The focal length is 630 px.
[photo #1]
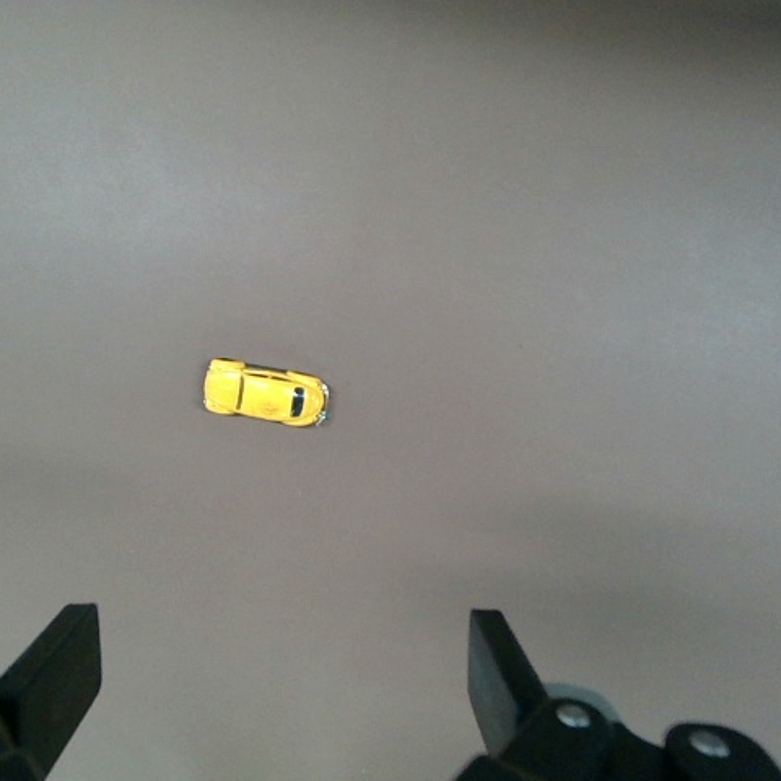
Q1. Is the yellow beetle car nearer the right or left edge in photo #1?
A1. left

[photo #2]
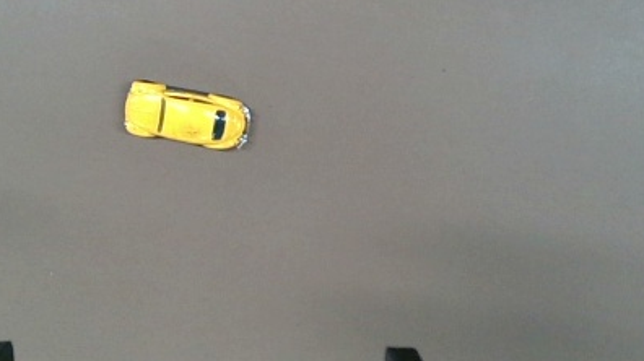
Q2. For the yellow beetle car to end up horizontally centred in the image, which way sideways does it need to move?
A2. right

